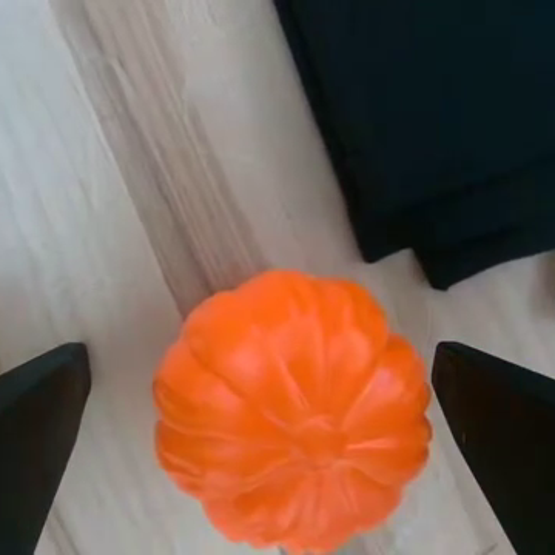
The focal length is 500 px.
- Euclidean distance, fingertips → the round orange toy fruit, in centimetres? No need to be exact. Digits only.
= 3
